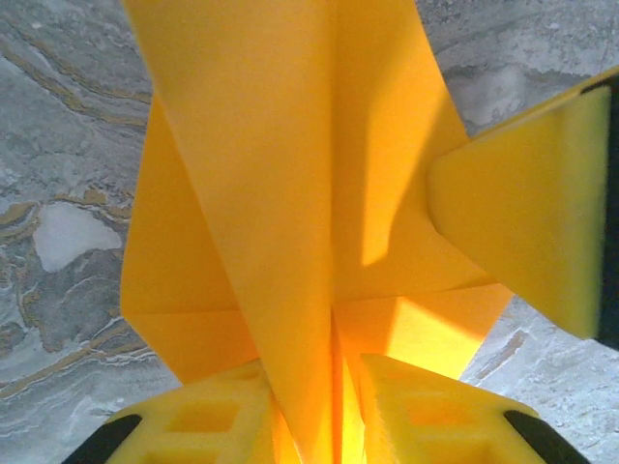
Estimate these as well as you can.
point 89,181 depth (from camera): 10.2 centimeters.
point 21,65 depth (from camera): 9.5 centimeters.
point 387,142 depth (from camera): 10.0 centimeters.
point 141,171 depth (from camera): 9.8 centimeters.
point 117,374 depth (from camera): 11.3 centimeters.
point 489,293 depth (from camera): 11.0 centimeters.
